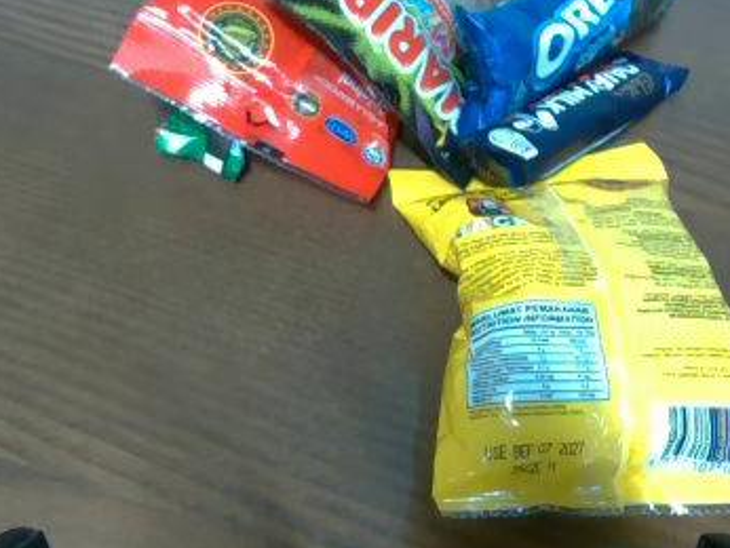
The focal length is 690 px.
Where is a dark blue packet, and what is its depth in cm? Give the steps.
Pixel: (566, 125)
Edge pixels: (562, 86), (597, 146)
Size in the image = √((597 − 562)² + (146 − 86)²) = 69 px
Physical size ≈ 3.0 cm
Distance = focal length × physical size ÷ size in the image = 690 × 3.0 ÷ 69 = 30.0 cm
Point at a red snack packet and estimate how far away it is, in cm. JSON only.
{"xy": [216, 51], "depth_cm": 26.3}
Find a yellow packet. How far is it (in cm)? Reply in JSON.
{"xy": [604, 418], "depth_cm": 19.2}
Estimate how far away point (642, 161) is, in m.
0.28
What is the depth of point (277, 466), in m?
0.21
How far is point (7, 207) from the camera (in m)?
0.26
